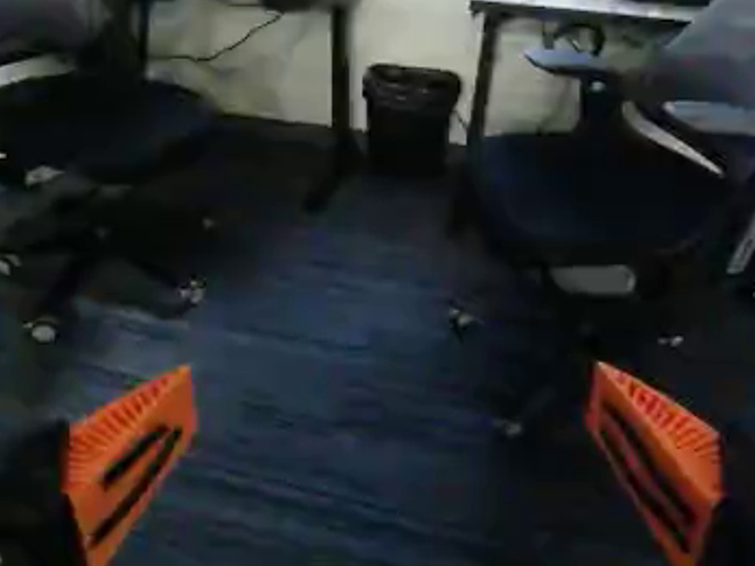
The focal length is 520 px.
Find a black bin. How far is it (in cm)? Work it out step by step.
Position in the image: (411, 100)
Edge pixels: (403, 174), (415, 68)
Span in pixels = sqrt((415 - 403)^2 + (174 - 68)^2) = 107 px
Actual span ≈ 42.4 cm
Depth = focal length * actual span / span in pixels = 520 * 42.4 / 107 = 206.1 cm
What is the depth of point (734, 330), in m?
1.526
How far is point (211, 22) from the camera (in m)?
2.277
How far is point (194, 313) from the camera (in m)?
1.472
